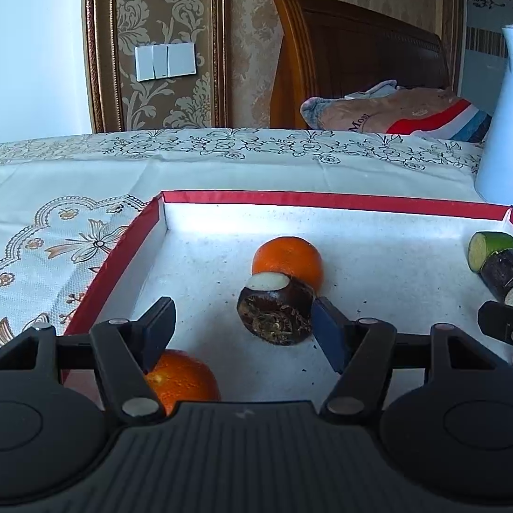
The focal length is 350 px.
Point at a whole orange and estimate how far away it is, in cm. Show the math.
Location: (292, 256)
Edge pixels: (257, 250), (322, 269)
Size in pixels = √((322 - 257)² + (269 - 250)²) = 68 px
True size ≈ 4.0 cm
Depth = focal length × true size / size in pixels = 350 × 4.0 / 68 = 20.6 cm
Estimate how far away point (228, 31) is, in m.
0.940
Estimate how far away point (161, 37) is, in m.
0.787
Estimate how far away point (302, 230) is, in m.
0.272
